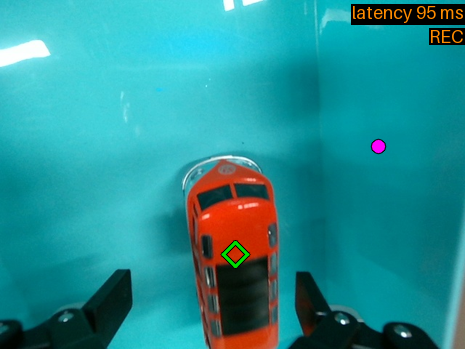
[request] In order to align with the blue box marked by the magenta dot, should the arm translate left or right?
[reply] Right.
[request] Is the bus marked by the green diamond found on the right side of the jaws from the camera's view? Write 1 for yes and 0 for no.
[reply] 1
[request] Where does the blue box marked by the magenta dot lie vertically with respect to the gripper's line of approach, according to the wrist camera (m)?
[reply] 0.077 metres up.
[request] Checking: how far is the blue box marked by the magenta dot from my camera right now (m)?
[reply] Approximately 0.146 metres.
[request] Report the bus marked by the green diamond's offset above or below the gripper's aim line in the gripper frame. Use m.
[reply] 0.026 metres up.
